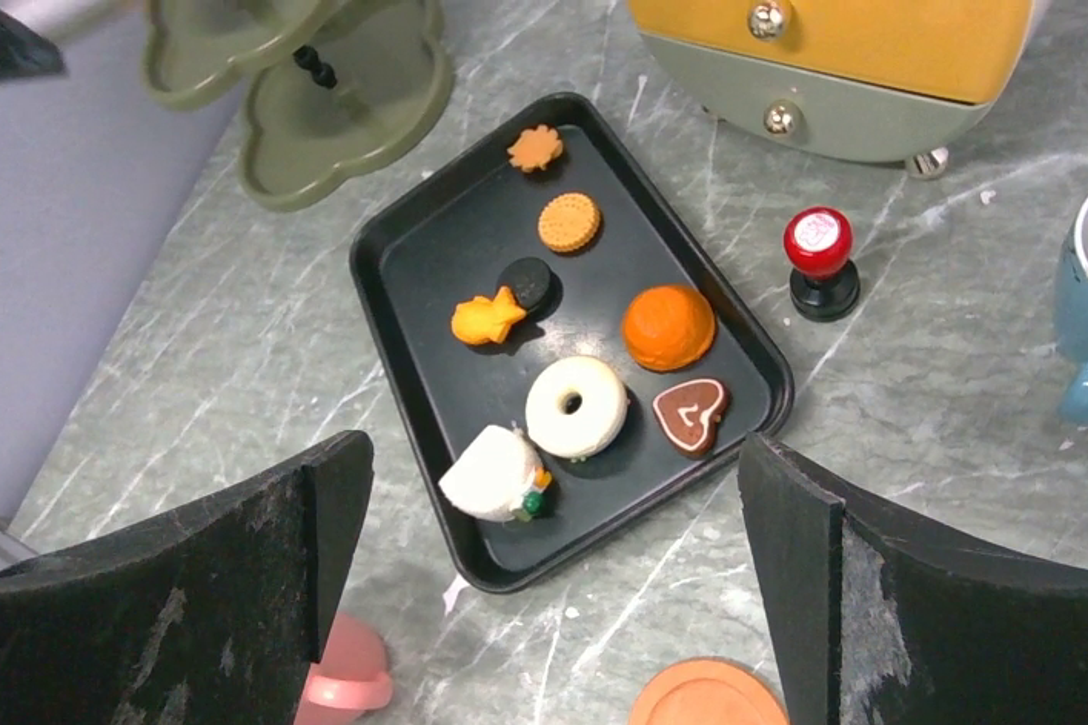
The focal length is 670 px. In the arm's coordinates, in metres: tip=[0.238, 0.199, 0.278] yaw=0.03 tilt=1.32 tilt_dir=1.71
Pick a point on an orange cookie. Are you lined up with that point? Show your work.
Orange cookie: at (569, 218)
Where the gripper would land if it went straight down: (746, 582)
Gap right in the picture ≈ -0.103 m
Gap up in the picture ≈ 0.266 m
Picture right, in the arm's axes = (cos(yaw), sin(yaw)) = (cos(0.03), sin(0.03)) = (1.000, 0.030)
Picture up, in the arm's axes = (-sin(yaw), cos(yaw)) = (-0.030, 1.000)
Move = gap right × picture right + gap up × picture up = -0.103 × (1.000, 0.030) + 0.266 × (-0.030, 1.000) = (-0.111, 0.263) m
New position = tip + move = (0.238, 0.199) + (-0.111, 0.263) = (0.127, 0.462) m
Length of the move = √((-0.111)² + 0.263²) = 0.285 m
Lined up (within 0.02 m)? 0.285 ≥ 0.02, so no
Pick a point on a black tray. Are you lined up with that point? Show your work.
Black tray: at (434, 249)
Where the gripper would land if it went straight down: (746, 582)
Gap right in the picture ≈ -0.231 m
Gap up in the picture ≈ 0.277 m
Picture right, in the arm's axes = (cos(yaw), sin(yaw)) = (cos(0.03), sin(0.03)) = (1.000, 0.030)
Picture up, in the arm's axes = (-sin(yaw), cos(yaw)) = (-0.030, 1.000)
Move = gap right × picture right + gap up × picture up = -0.231 × (1.000, 0.030) + 0.277 × (-0.030, 1.000) = (-0.239, 0.270) m
New position = tip + move = (0.238, 0.199) + (-0.239, 0.270) = (-0.001, 0.469) m
Length of the move = √((-0.239)² + 0.270²) = 0.361 m
Lined up (within 0.02 m)? 0.361 ≥ 0.02, so no
